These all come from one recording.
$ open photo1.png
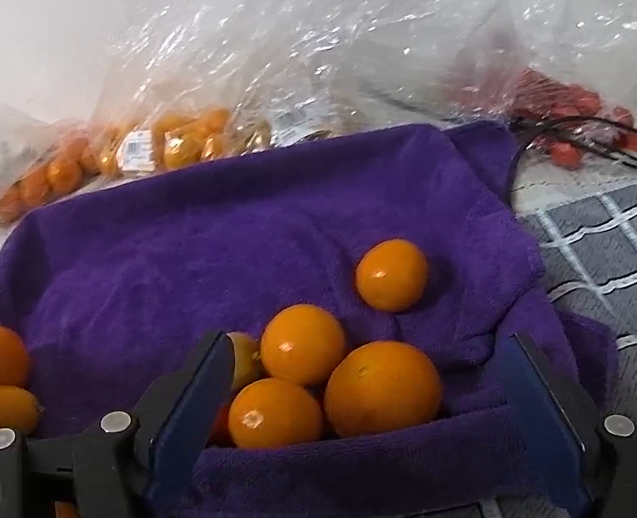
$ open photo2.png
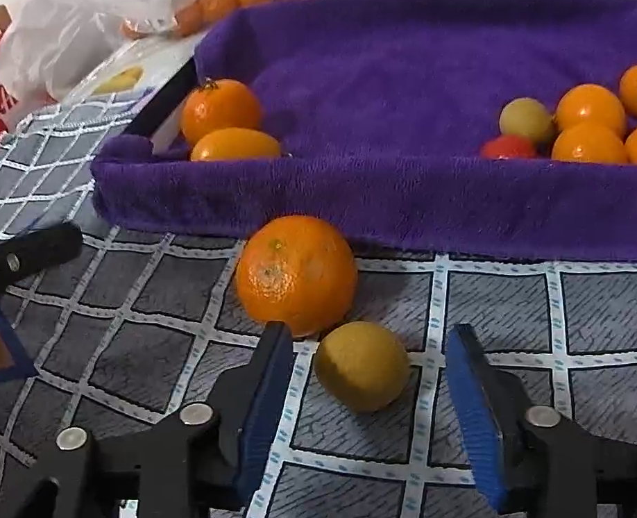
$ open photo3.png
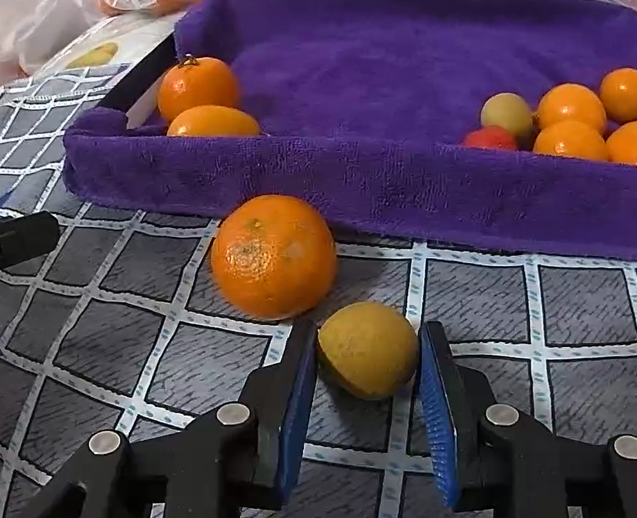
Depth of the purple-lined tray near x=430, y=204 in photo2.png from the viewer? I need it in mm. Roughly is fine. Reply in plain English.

The purple-lined tray near x=430, y=204 in photo2.png appears at a camera distance of 142 mm.

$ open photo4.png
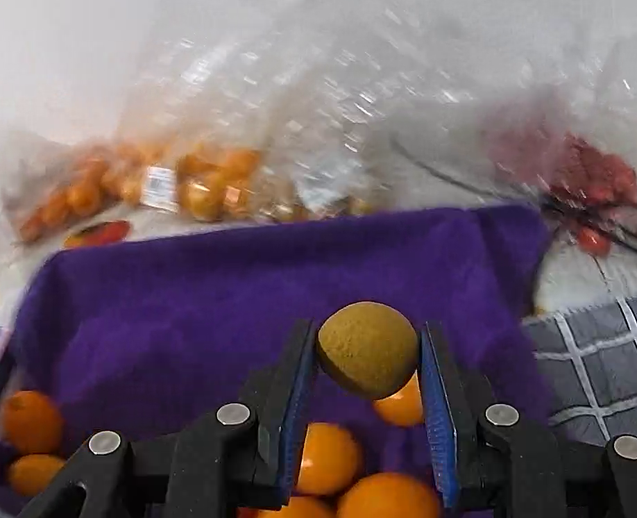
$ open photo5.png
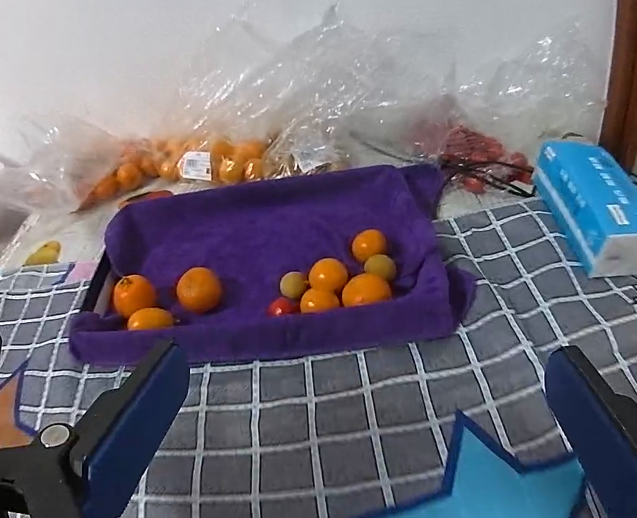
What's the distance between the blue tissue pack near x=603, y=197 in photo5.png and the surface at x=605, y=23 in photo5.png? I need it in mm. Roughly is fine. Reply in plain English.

Measured point to point, the blue tissue pack near x=603, y=197 in photo5.png and the surface at x=605, y=23 in photo5.png are 370 mm apart.

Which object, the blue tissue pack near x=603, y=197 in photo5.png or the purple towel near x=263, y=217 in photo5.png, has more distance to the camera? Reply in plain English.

Seen from the camera, of the blue tissue pack near x=603, y=197 in photo5.png and the purple towel near x=263, y=217 in photo5.png the further one is the purple towel.

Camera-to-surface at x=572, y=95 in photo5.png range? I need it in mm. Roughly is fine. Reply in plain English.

Along the camera's viewing axis, the surface at x=572, y=95 in photo5.png is 448 mm out.

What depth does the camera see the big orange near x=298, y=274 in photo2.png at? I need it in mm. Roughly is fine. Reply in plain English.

The camera's distance to the big orange near x=298, y=274 in photo2.png comes out to 133 mm.

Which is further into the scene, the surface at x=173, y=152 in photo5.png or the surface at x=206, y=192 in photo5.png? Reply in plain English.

Of the surface at x=173, y=152 in photo5.png and the surface at x=206, y=192 in photo5.png, the one with the larger depth is the surface at x=173, y=152 in photo5.png.

